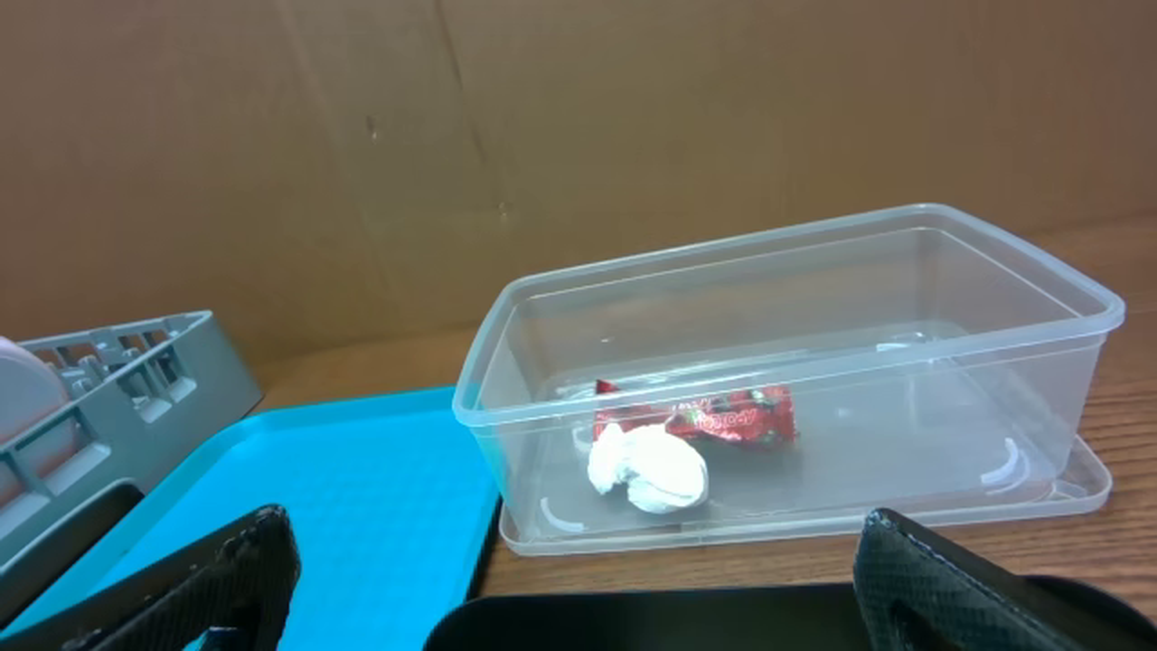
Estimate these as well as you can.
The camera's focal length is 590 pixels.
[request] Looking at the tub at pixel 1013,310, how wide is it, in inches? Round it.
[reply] 12 in
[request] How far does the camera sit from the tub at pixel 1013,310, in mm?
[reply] 327 mm
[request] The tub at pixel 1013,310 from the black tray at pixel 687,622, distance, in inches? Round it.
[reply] 10 in
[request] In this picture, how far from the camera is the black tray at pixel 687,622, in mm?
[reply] 249 mm
